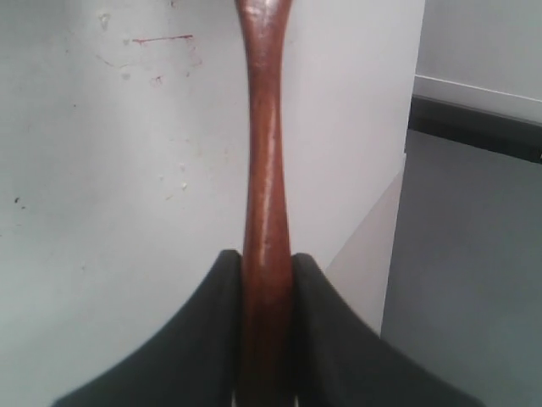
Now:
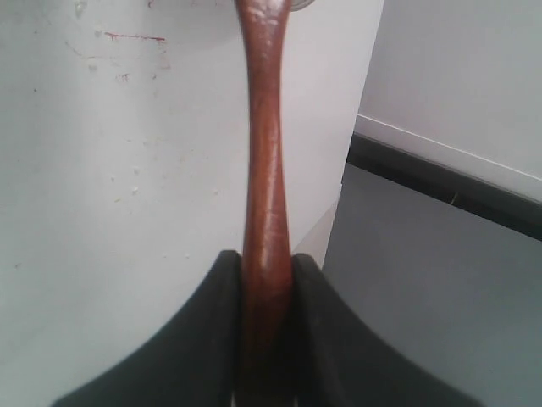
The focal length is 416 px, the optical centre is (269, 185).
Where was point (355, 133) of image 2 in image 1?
[414, 96]
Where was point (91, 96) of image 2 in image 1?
[128, 103]
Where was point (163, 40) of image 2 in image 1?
[190, 37]
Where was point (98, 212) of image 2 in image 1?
[151, 211]
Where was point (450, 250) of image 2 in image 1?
[534, 211]
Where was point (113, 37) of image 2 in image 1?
[141, 43]
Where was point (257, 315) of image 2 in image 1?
moved
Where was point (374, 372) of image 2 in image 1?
on the gripper
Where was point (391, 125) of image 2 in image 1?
[456, 83]
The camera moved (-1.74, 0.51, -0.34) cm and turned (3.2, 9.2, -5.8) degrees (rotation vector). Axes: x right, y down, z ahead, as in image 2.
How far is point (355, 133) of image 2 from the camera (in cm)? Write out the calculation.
In image 1: (414, 96)
Lens distortion: small
Corrected for the turn = (414, 96) rotated by (-3.2, -9.2, 5.8) degrees = (348, 134)
Shift in x = 348 - 355 = -7 px, too small to triangulate
Depth: about 118.4 cm
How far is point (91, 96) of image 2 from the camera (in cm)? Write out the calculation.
In image 1: (128, 103)
Lens distortion: small
Corrected for the turn = (128, 103) rotated by (-3.2, -9.2, 5.8) degrees = (59, 104)
Shift in x = 59 - 91 = -32 px
Pixels from centre = 59 - 269 = -210 px
Depth = (focal length * move right - pixels from centre * move ahead) / shift = (416 * (-1.74) - (-210) * (-0.34)) / (-32) = (-723.84 - 71.4) / (-32) = -795.24 / (-32) = 24.9 cm
